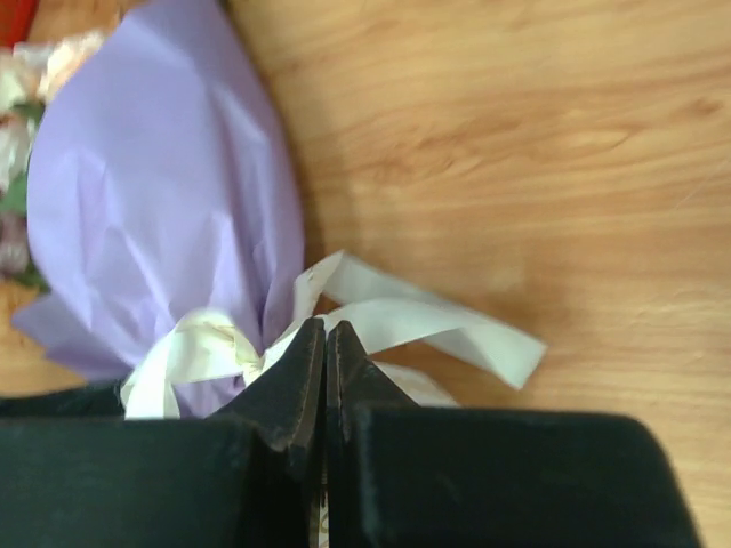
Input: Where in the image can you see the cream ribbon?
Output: x=384, y=314
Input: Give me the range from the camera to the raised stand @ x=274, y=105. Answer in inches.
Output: not in frame
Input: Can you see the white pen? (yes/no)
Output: no
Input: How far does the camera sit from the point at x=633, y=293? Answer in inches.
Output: approx. 9.3 inches
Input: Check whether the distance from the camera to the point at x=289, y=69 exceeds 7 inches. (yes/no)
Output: yes
